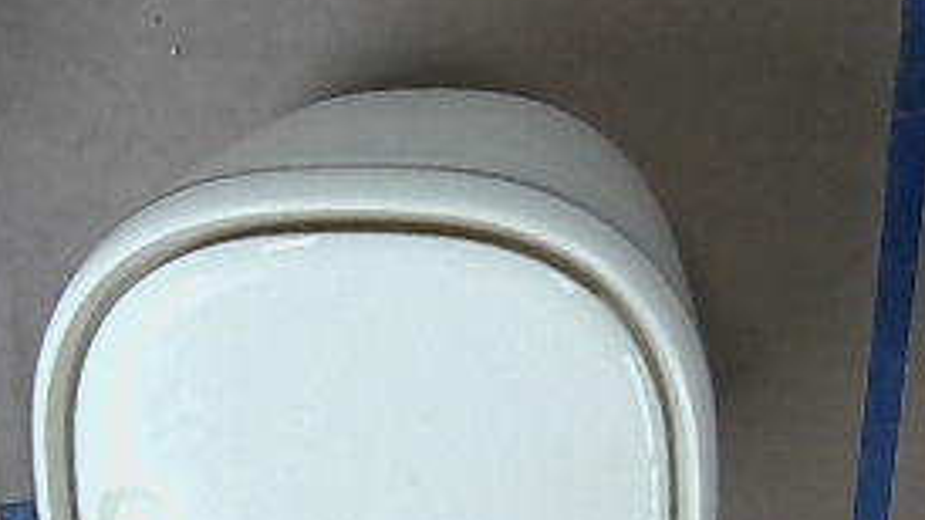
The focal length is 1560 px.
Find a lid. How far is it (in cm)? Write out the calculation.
Location: (373, 491)
Opposite edges: (72, 511), (673, 511)
Size in the image = 673 - 72 = 601 px
True size ~ 11.5 cm
Depth = focal length * true size / size in the image = 1560 * 11.5 / 601 = 29.9 cm
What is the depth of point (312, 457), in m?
0.29
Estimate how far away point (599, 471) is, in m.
0.29
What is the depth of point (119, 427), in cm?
29.3
